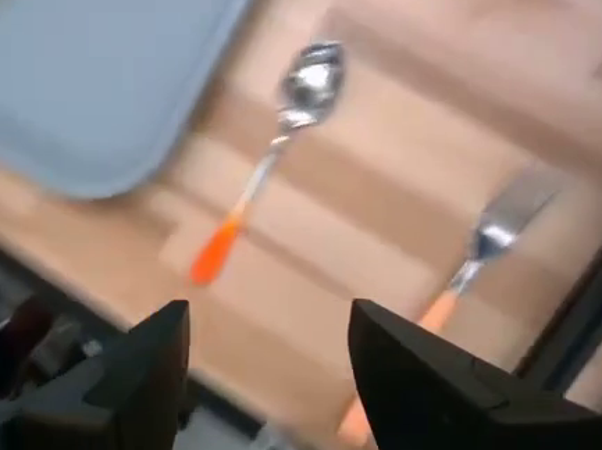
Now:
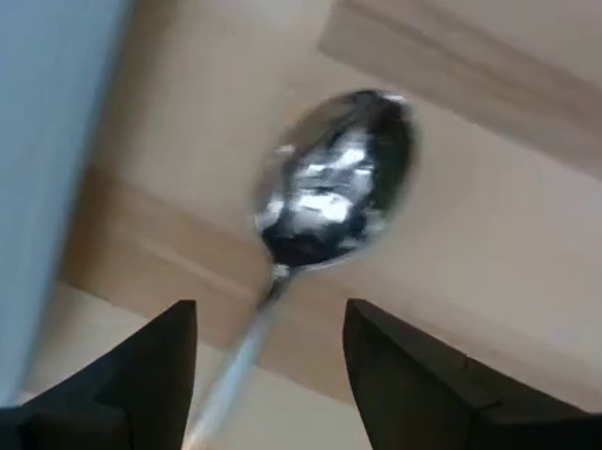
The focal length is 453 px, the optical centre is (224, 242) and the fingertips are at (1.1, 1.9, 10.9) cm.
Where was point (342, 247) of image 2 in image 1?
[314, 120]
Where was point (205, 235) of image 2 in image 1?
[256, 114]
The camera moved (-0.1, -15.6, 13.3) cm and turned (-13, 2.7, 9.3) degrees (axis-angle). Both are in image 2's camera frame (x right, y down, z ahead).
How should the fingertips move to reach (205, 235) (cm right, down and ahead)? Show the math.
Match in image 1: (256, 114)
Lens distortion: small
Without the rotation = (256, 114) rotated by (13, -2.7, -9.3) degrees = (205, -8)
Shift in y = -8 − 235 = -243 px
Pixels from centre = -8 − 242 = -250 px
Depth = (focal length × move down − pixels from centre × move ahead) / shift = (453 × (-15.6) − (-250) × 13.3) / (-243) = (-7066.8 − (-3325)) / (-243) = -3741.8 / (-243) = 15.4 cm
Right of the camera = (x − centre x) × depth / focal length = (205 − 224) × 15.4 / 453 = -0.6 cm
Down from the camera = (y − centre y) × depth / focal length = (235 − 242) × 15.4 / 453 = -0.2 cm
Offset = (right, down, depth) − fingertips = (-0.6, -0.2, 15.4) − (1.1, 1.9, 10.9) = (-1.7, -2.1, 4.5) cm
Is that point where the fingertips would close? no
